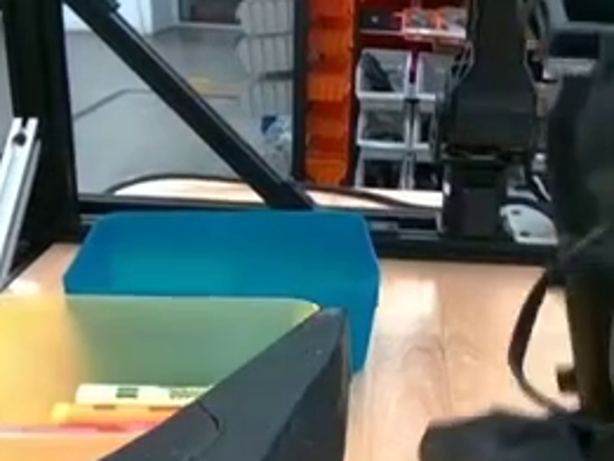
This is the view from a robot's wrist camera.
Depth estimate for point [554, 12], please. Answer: 25.0cm
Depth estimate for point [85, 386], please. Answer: 44.7cm
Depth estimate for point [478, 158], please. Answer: 62.0cm
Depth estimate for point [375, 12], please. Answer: 237.9cm
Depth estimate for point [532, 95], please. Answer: 57.0cm
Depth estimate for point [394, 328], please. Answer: 53.4cm
